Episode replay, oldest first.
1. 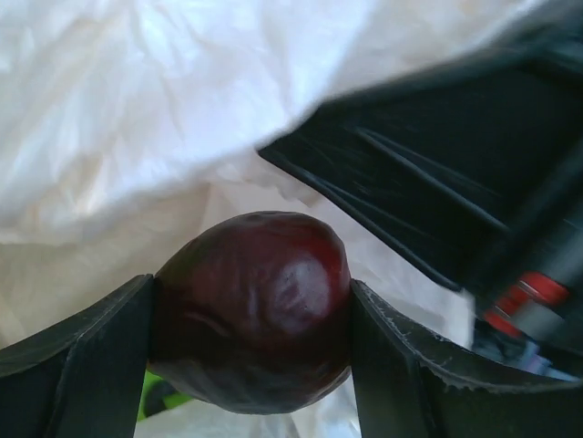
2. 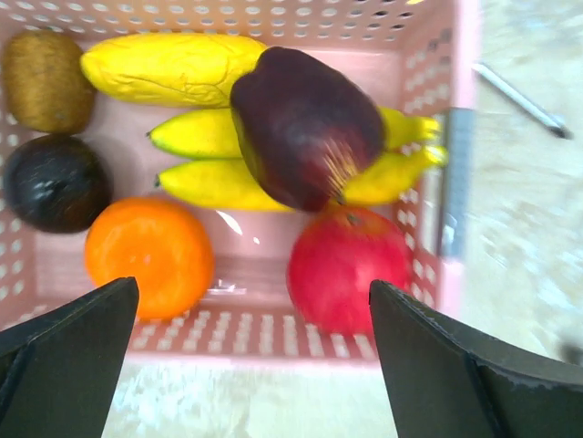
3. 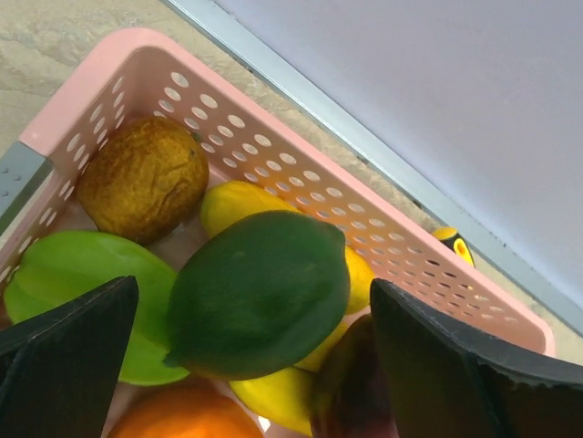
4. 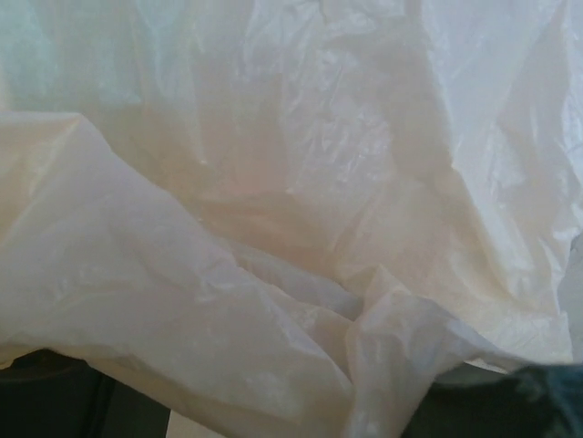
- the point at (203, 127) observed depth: 8.7 inches
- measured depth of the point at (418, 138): 11.9 inches
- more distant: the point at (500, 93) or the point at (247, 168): The point at (500, 93)
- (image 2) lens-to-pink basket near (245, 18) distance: 9.2 inches
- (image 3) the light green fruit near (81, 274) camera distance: 6.5 inches
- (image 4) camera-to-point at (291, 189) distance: 9.8 inches
